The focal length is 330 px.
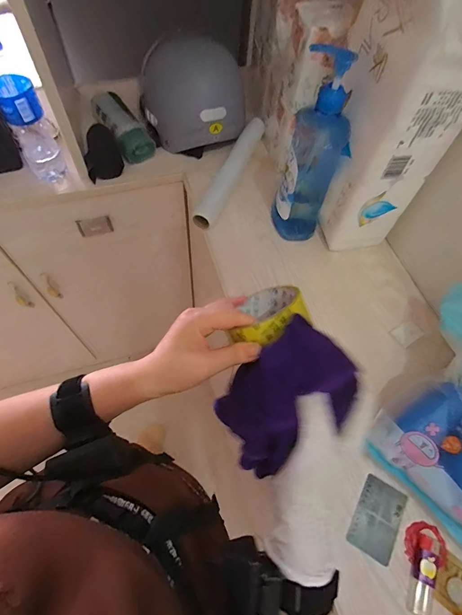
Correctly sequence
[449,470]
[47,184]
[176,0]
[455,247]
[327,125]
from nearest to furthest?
1. [449,470]
2. [327,125]
3. [455,247]
4. [47,184]
5. [176,0]

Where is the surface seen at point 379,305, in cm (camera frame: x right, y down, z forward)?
(25.2, -0.4, 56.9)

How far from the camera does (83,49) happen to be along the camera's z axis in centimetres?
109.6

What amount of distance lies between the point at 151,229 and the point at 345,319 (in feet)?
1.642

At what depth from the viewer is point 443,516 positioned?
0.413 m

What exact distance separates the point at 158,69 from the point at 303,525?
806 millimetres

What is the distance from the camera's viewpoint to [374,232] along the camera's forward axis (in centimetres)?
58.4

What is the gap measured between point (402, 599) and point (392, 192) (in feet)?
1.718

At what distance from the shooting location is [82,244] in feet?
2.579

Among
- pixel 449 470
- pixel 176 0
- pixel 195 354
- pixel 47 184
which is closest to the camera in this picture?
pixel 195 354

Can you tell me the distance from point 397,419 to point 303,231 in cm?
34.4

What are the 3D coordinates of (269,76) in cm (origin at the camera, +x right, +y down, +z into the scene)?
(7.7, -45.9, 66.5)

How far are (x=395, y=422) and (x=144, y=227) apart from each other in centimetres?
64.8

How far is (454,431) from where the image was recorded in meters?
0.399

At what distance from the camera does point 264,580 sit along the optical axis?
0.272 metres

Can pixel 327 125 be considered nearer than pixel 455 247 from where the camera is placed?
Yes

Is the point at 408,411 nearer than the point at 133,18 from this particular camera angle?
Yes

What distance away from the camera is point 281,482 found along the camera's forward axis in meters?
0.286

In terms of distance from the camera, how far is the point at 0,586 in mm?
163

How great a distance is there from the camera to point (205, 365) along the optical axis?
0.311m

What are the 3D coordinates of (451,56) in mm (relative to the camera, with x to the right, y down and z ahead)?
(220, -250, 334)

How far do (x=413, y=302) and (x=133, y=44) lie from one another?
3.975 ft

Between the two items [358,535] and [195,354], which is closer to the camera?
[195,354]
